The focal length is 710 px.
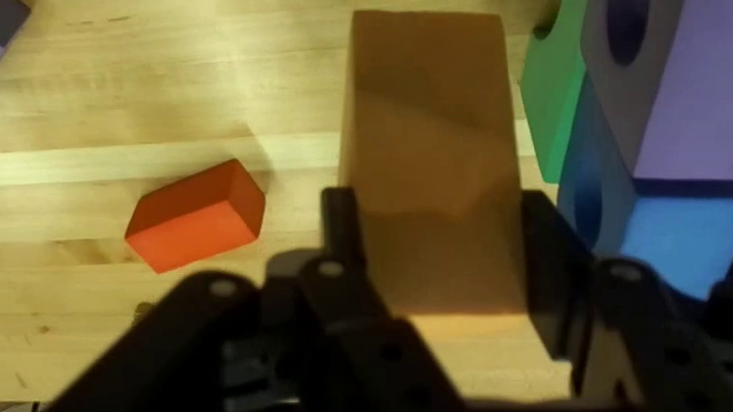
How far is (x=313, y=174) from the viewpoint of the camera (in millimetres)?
421

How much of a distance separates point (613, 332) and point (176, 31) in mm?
302

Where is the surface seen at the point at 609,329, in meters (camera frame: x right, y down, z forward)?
(0.037, 0.019, 0.114)

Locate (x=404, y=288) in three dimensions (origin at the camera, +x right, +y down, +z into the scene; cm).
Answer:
(0.8, 1.7, 15.1)

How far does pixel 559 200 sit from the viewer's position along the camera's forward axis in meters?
0.31

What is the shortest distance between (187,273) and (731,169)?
364 mm

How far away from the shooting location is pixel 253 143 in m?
0.41

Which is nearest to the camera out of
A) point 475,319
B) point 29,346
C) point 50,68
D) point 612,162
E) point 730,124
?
point 475,319

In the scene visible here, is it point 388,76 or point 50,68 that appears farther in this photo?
point 50,68

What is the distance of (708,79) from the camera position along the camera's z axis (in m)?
0.19

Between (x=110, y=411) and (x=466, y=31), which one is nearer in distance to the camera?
(x=110, y=411)

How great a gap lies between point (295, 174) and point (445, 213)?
0.27 meters

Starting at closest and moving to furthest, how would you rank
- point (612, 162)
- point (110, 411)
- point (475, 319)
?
1. point (110, 411)
2. point (475, 319)
3. point (612, 162)

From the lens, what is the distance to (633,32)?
22.2cm

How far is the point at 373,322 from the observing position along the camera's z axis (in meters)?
0.10

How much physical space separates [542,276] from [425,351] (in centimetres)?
6.1

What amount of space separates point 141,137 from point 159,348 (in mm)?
328

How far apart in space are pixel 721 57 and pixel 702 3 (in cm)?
1.8

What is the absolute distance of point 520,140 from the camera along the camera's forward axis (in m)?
0.40

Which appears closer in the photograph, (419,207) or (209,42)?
(419,207)

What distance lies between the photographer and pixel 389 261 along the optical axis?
0.15 metres

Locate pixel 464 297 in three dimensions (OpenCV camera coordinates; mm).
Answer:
(20, 19, 152)

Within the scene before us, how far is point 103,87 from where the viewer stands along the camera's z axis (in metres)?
0.38
